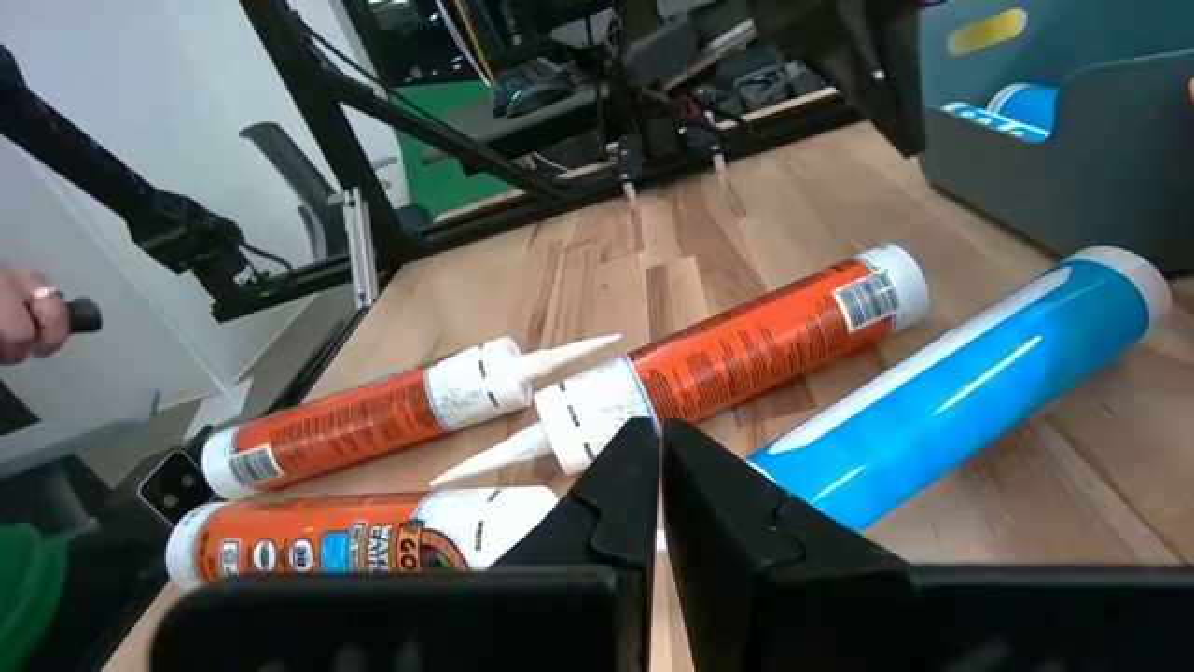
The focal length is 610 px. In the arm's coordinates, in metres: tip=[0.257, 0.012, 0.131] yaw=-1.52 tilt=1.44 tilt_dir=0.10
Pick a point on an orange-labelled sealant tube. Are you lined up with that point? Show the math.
Orange-labelled sealant tube: pixel (454, 529)
Going straight down, the gripper lands: below the image
Offset right in the image: about -0.118 m
Offset up in the image: about 0.107 m
Image right, in the arm's axes = (cos(yaw), sin(yaw)) = (cos(-1.52), sin(-1.52)) = (0.051, -0.999)
Image up, in the arm's axes = (-sin(yaw), cos(yaw)) = (0.999, 0.051)
Move = offset right * image right + offset up * image up = -0.118 * (0.051, -0.999) + 0.107 * (0.999, 0.051) = (0.101, 0.123) m
New position = tip + move = (0.257, 0.012) + (0.101, 0.123) = (0.358, 0.135) m
Distance to move = sqrt(0.101^2 + 0.123^2) = 0.159 m
Lined up (within 0.02 m)? 0.159 >= 0.02, so no
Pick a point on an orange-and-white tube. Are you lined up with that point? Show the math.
Orange-and-white tube: pixel (370, 420)
Going straight down, the gripper lands: below the image
Offset right in the image: about -0.212 m
Offset up in the image: about 0.235 m
Image right, in the arm's axes = (cos(yaw), sin(yaw)) = (cos(-1.52), sin(-1.52)) = (0.051, -0.999)
Image up, in the arm's axes = (-sin(yaw), cos(yaw)) = (0.999, 0.051)
Move = offset right * image right + offset up * image up = -0.212 * (0.051, -0.999) + 0.235 * (0.999, 0.051) = (0.224, 0.224) m
New position = tip + move = (0.257, 0.012) + (0.224, 0.224) = (0.481, 0.236) m
Distance to move = sqrt(0.224^2 + 0.224^2) = 0.317 m
Lined up (within 0.02 m)? 0.317 >= 0.02, so no
